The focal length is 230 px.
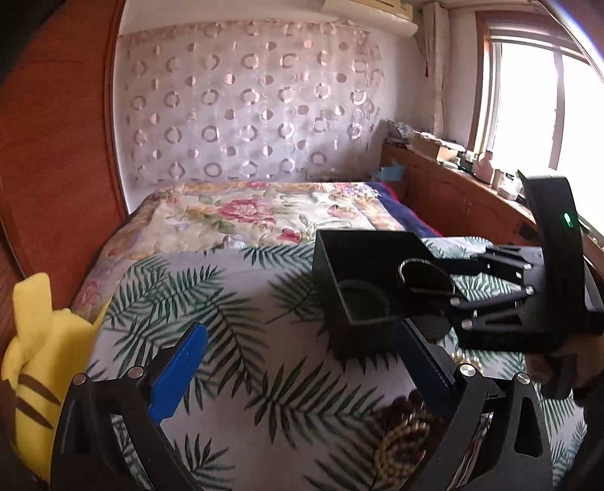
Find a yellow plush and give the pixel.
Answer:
[38, 363]

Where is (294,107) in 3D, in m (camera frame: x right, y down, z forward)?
(-0.059, -1.252, 1.648)

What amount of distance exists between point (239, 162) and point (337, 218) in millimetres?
1237

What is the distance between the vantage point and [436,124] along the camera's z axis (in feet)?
5.18

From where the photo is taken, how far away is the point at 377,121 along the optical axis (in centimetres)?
183.2

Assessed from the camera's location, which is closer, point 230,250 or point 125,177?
point 230,250

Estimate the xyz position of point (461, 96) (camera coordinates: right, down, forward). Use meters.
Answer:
(1.395, -1.403, 1.297)

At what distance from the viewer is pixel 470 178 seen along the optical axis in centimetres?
121.3

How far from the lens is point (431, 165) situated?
1466 millimetres

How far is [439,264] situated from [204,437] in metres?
0.26

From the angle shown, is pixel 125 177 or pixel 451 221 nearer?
pixel 451 221

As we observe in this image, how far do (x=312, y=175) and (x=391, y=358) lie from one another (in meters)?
2.05

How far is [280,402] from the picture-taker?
15.5cm

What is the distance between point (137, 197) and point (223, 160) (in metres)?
0.90

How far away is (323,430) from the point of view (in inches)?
5.39

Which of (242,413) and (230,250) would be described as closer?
(242,413)

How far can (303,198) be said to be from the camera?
1199 mm

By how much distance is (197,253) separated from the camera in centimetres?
29.7
